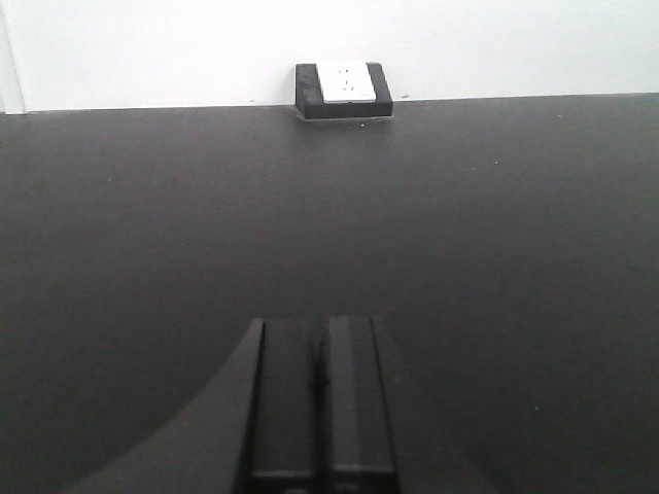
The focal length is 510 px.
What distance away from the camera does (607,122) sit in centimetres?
78.8

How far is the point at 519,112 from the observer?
2.724 feet

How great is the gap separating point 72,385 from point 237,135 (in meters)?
0.463

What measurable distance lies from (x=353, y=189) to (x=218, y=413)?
0.487 metres

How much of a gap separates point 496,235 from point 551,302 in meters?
0.103

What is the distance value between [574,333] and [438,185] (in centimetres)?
25.1

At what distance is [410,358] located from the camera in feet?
1.094

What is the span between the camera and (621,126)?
2.556ft

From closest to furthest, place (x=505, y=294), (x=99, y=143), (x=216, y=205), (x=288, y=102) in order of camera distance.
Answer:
(x=505, y=294) < (x=216, y=205) < (x=99, y=143) < (x=288, y=102)

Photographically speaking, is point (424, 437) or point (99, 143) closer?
point (424, 437)

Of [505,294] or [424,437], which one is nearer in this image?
[424,437]

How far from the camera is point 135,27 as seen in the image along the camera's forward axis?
2.509 feet

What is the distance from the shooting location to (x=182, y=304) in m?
0.377

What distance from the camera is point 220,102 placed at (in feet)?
2.758

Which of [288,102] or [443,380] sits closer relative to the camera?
[443,380]

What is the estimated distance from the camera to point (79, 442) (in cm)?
27.2

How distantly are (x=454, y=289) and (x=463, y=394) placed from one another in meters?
0.109

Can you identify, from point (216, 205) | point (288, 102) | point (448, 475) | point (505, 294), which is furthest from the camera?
point (288, 102)

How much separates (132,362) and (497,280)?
28.0 centimetres

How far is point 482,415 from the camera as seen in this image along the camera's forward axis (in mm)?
295

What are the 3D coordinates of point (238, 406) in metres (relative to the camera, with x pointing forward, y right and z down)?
(0.086, -0.013, 0.030)

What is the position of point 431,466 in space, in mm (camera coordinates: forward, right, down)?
(72, 16, 34)

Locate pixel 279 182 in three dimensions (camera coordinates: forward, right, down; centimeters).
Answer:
(57.6, -4.1, -4.8)
